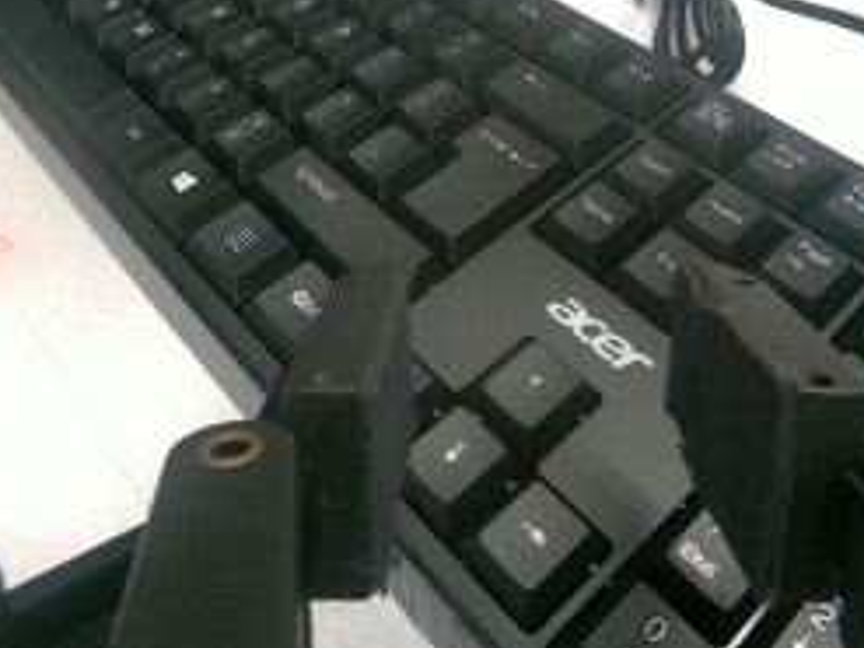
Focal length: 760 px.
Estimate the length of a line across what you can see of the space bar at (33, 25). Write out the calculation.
Real size ≈ 1.7 cm
Edges: (8, 51), (48, 11)
Size in pixels = √((48 - 8)² + (51 - 11)²) = 57 px
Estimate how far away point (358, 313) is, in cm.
8.6
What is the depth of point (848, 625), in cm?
7.1
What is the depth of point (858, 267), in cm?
15.1
